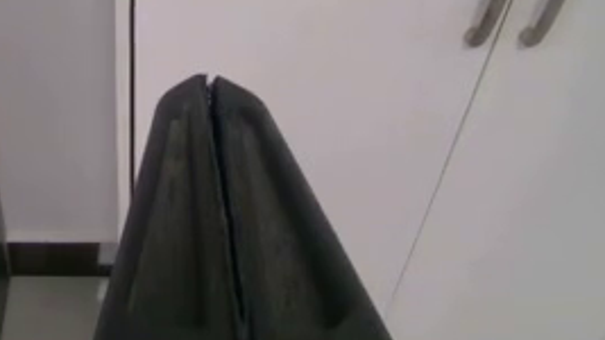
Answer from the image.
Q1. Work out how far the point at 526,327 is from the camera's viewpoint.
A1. 715 mm

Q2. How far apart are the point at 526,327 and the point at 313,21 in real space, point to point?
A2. 403 mm

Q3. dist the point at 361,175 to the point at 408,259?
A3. 113 mm

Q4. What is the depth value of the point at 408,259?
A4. 615 mm

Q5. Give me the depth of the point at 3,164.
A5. 783 mm

